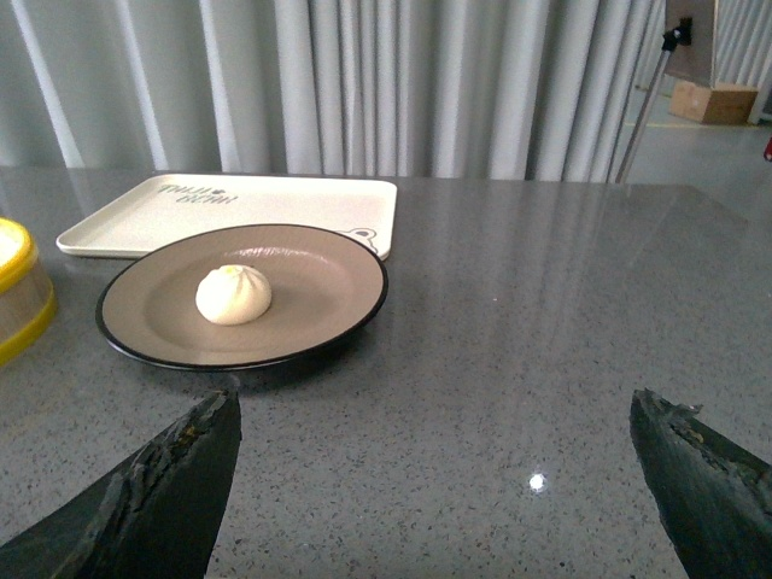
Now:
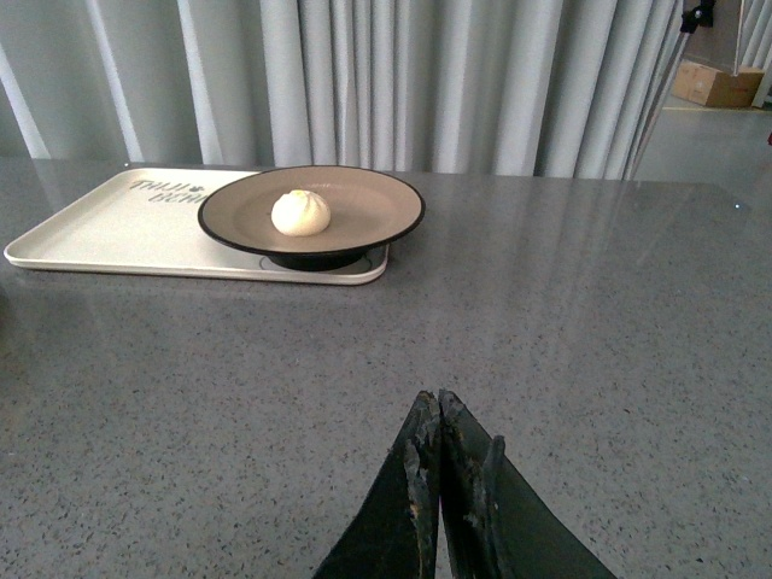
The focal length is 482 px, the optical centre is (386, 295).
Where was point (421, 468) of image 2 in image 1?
on the gripper
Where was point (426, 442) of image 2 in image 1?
on the gripper
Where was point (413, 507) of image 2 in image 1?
on the gripper
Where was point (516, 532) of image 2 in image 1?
on the gripper
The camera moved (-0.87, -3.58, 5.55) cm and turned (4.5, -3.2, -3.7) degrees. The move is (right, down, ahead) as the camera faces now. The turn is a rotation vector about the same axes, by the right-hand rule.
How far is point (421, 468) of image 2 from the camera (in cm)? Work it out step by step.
Match in image 1: it moves with the camera, so can't triangulate
Estimated depth: about 7.4 cm
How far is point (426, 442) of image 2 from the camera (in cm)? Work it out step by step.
Match in image 1: it moves with the camera, so can't triangulate
Estimated depth: about 8.0 cm
